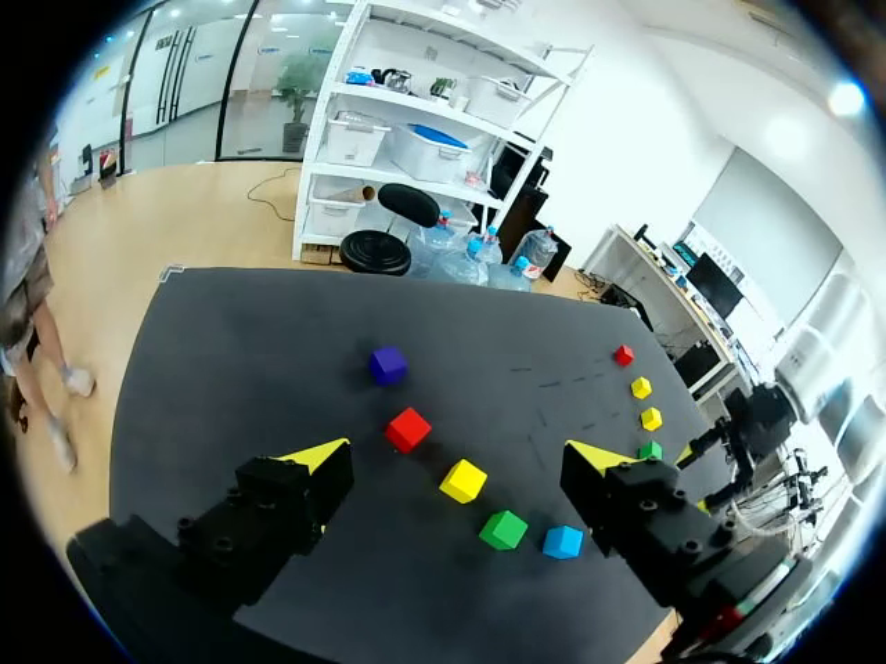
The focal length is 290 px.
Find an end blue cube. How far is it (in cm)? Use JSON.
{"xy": [389, 367], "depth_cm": 30.0}
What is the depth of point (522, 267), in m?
1.395
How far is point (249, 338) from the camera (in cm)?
27.4
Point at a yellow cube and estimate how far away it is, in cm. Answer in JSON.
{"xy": [463, 484], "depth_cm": 24.4}
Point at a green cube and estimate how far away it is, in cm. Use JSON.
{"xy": [503, 531], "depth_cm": 22.3}
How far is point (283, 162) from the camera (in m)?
2.197
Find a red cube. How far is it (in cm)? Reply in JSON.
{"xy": [407, 429], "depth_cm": 26.1}
